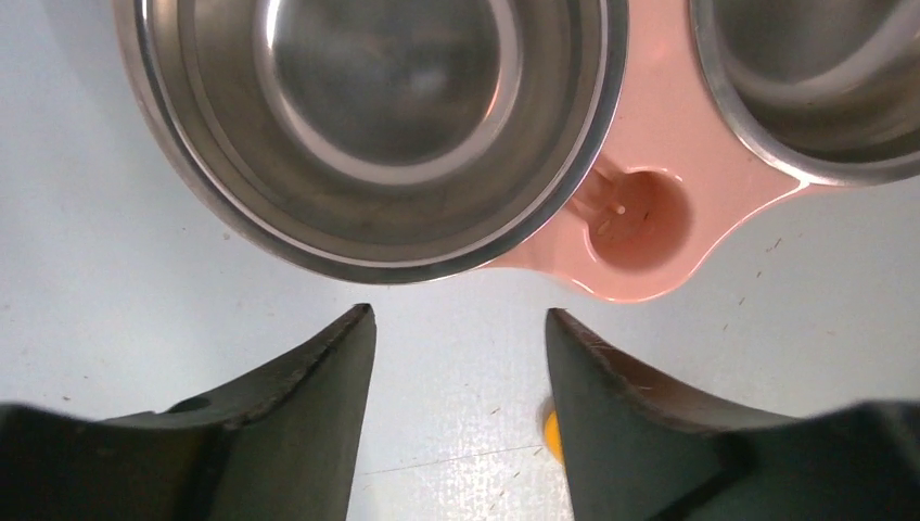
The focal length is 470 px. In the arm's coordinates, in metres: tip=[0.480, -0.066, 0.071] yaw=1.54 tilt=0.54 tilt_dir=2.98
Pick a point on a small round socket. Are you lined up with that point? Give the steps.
Small round socket: at (635, 223)
Where the gripper would land: (446, 257)
Gap right in the picture ≈ 0.064 m
Gap up in the picture ≈ 0.024 m
Picture right, in the arm's axes = (cos(yaw), sin(yaw)) = (cos(1.54), sin(1.54)) = (0.031, 1.000)
Picture up, in the arm's axes = (-sin(yaw), cos(yaw)) = (-1.000, 0.031)
Move = gap right × picture right + gap up × picture up = 0.064 × (0.031, 1.000) + 0.024 × (-1.000, 0.031) = (-0.022, 0.065) m
New position = tip + move = (0.480, -0.066) + (-0.022, 0.065) = (0.458, -0.001) m
Distance to move = √((-0.022)² + 0.065²) = 0.069 m
Lined up (within 0.02 m)? 0.069 ≥ 0.02, so no
